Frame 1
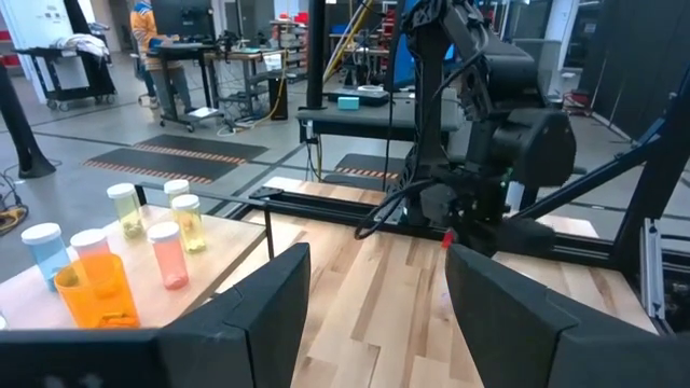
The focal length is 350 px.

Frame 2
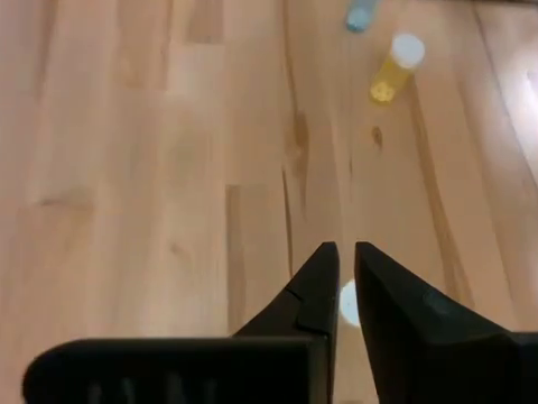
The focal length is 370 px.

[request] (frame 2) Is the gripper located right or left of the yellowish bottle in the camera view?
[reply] left
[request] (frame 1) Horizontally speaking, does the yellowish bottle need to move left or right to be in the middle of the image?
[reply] right
